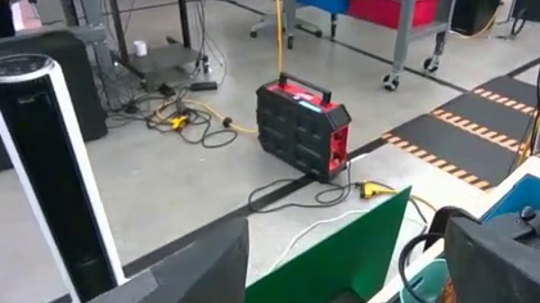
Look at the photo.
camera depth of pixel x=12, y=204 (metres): 2.11
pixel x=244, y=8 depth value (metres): 5.13
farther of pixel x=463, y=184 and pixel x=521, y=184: pixel x=463, y=184
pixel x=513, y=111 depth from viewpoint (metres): 2.82
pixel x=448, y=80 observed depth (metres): 3.27
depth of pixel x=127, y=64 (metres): 3.26
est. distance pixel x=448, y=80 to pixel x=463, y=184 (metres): 1.44
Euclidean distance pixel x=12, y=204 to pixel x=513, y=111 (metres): 3.11
